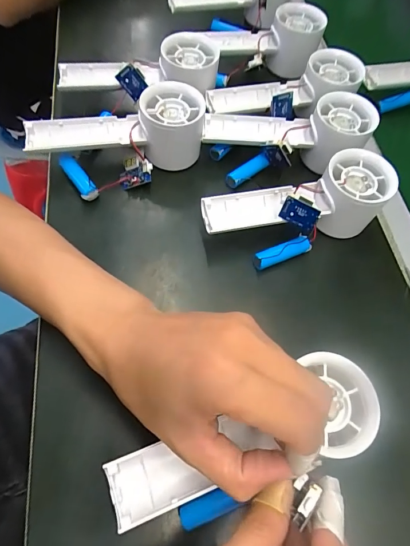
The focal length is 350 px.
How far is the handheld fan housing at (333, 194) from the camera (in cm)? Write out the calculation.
Opposite edges: (208, 233), (394, 170)
Physical size ≈ 16.7 cm
Size in pixels = sqrt((394 - 208)^2 + (233 - 170)^2) = 196 px
Distance = focal length * physical size / size in pixels = 350 * 16.7 / 196 = 29.8 cm
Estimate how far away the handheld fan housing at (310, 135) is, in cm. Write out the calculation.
Opposite edges: (202, 140), (378, 110)
Physical size ≈ 17.1 cm
Size in pixels = sqrt((378 - 202)^2 + (140 - 110)^2) = 179 px
Distance = focal length * physical size / size in pixels = 350 * 17.1 / 179 = 33.4 cm
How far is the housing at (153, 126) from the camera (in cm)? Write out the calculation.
Opposite edges: (23, 125), (200, 150)
Physical size ≈ 16.5 cm
Size in pixels = sqrt((200 - 23)^2 + (150 - 125)^2) = 179 px
Distance = focal length * physical size / size in pixels = 350 * 16.5 / 179 = 32.3 cm
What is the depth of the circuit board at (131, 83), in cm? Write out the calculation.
Opposite edges: (121, 69), (142, 92)
Physical size ≈ 3.0 cm
Size in pixels = sqrt((142 - 121)^2 + (92 - 69)^2) = 31 px
Distance = focal length * physical size / size in pixels = 350 * 3.0 / 31 = 33.9 cm
